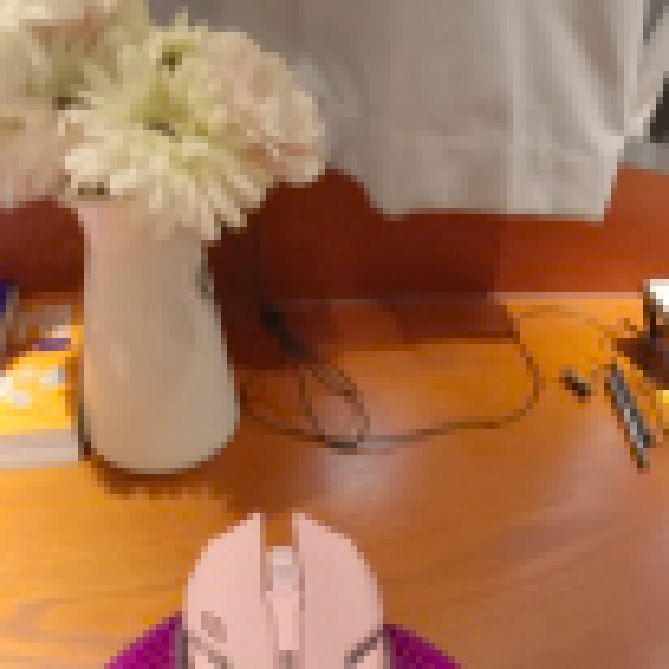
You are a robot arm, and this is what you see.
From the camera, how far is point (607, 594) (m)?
0.355 meters
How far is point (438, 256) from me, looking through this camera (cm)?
67.1 centimeters
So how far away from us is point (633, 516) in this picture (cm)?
42.3 centimeters
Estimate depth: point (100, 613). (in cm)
30.4 centimeters
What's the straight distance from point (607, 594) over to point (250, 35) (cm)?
56.1 centimeters
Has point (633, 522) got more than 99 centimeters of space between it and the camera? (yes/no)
no
